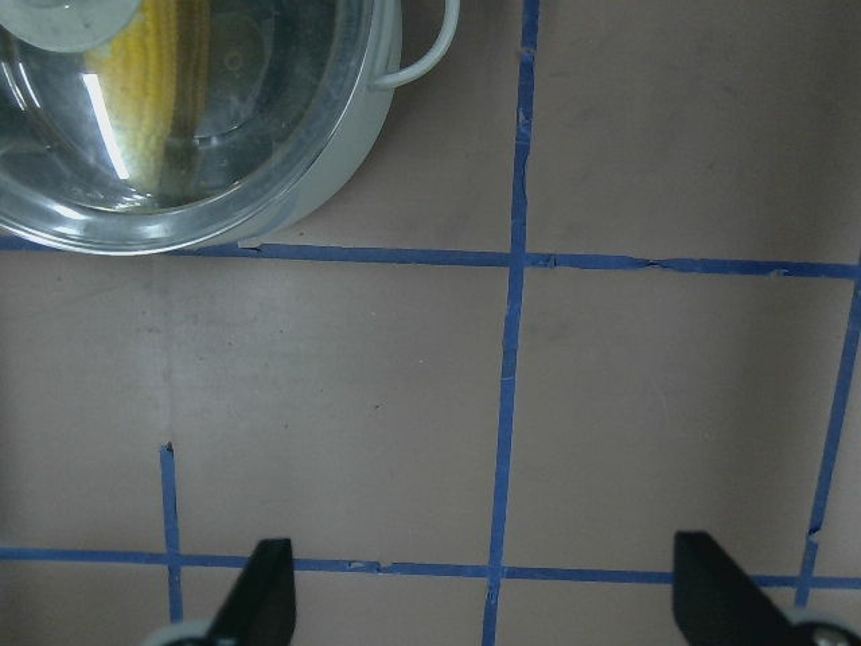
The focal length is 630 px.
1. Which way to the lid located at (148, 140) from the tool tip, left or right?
left
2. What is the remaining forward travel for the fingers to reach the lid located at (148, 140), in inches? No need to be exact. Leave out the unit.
7
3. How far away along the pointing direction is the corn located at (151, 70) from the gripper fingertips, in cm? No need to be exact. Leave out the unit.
18
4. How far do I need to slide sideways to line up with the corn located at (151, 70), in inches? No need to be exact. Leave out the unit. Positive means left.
6
